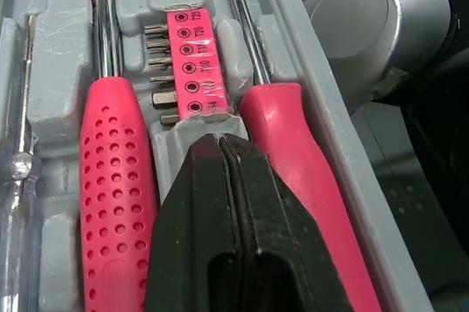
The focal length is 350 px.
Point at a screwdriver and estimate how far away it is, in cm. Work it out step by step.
Pixel: (270, 109)
Edges: (253, 140), (305, 120)
Apparent size = sqrt((305 - 253)**2 + (140 - 120)**2) = 56 px
Actual size ~ 1.7 cm
Depth = focal length * actual size / apparent size = 350 * 1.7 / 56 = 10.6 cm
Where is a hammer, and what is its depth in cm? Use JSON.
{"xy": [119, 207], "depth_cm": 9.3}
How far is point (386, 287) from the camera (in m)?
0.085
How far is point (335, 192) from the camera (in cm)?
9.4
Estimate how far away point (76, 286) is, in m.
0.091
